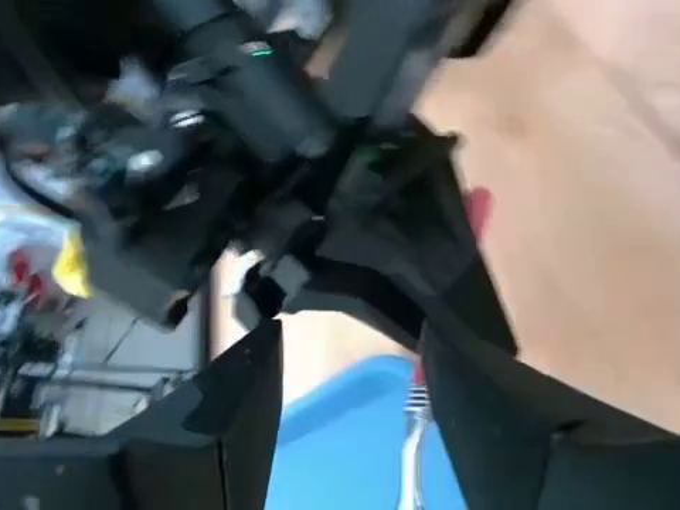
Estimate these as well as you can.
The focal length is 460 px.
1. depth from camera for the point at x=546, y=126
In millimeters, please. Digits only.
276
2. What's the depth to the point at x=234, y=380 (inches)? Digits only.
2.7
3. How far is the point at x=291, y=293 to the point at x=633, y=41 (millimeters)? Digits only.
223
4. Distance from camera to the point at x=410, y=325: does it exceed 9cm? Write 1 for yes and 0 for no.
1
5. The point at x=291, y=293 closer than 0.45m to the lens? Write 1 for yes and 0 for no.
1
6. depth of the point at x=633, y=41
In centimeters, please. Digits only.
24.6
